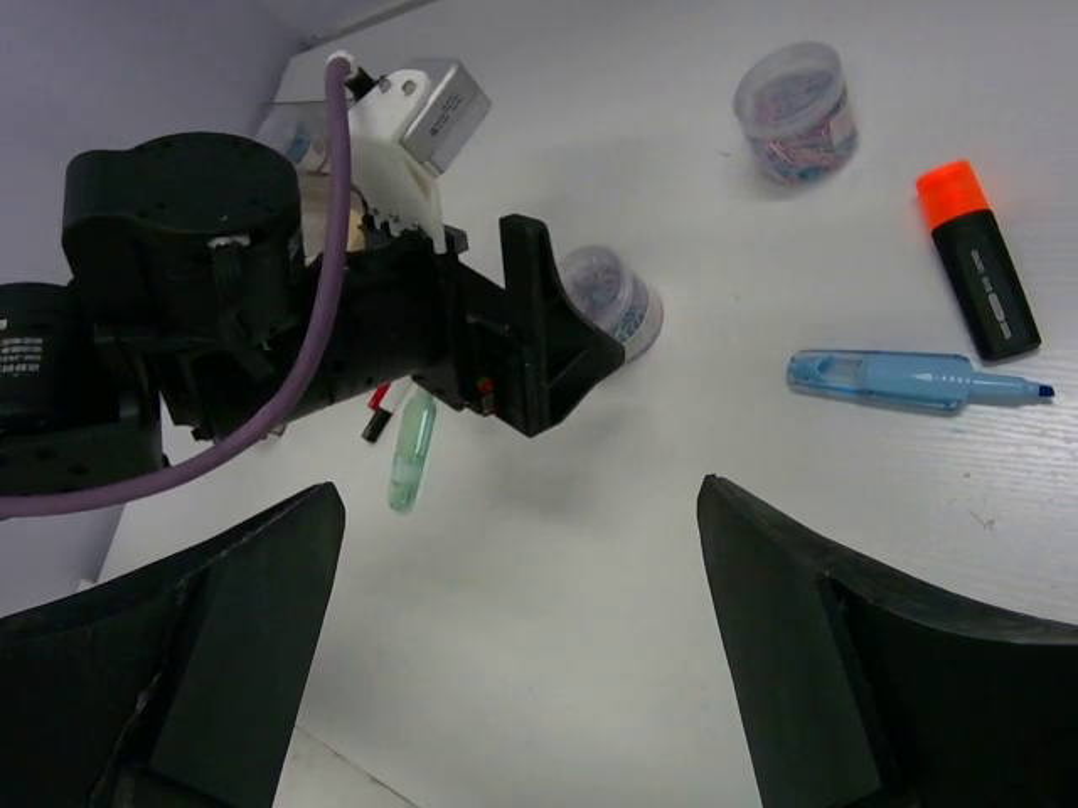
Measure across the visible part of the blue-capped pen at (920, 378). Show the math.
True size ≈ 2.6 cm
Edges: (918, 408), (923, 355)
Apparent size = sqrt((923 - 918)^2 + (408 - 355)^2) = 53 px
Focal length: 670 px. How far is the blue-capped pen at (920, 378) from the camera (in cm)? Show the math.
Depth = focal length * true size / apparent size = 670 * 2.6 / 53 = 32.9 cm
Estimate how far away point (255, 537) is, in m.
0.107
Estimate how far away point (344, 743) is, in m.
0.468
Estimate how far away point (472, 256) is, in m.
0.540
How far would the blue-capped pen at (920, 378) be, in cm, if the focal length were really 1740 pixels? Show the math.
Depth = focal length * true size / apparent size = 1740 * 2.6 / 53 = 85.4 cm
